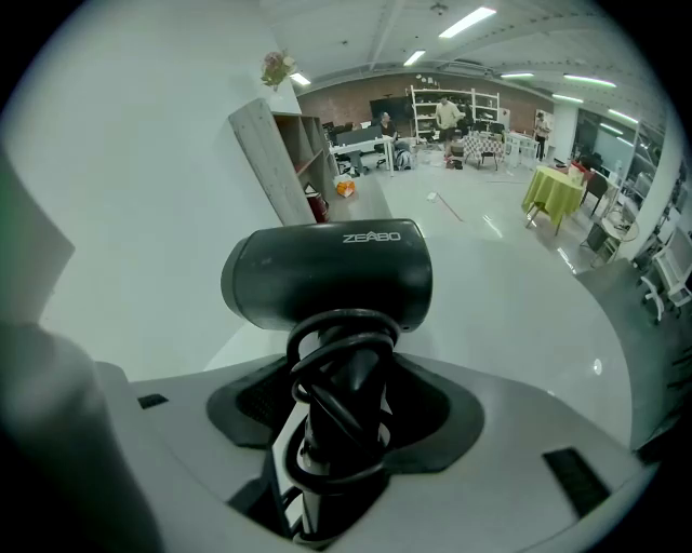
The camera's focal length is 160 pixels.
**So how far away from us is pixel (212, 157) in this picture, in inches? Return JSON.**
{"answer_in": 12}

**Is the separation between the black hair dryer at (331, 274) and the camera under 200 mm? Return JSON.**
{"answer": true}

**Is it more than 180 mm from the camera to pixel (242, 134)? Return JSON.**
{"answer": true}

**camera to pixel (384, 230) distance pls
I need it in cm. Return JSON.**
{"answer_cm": 9}

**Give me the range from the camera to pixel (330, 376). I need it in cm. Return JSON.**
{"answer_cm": 8}

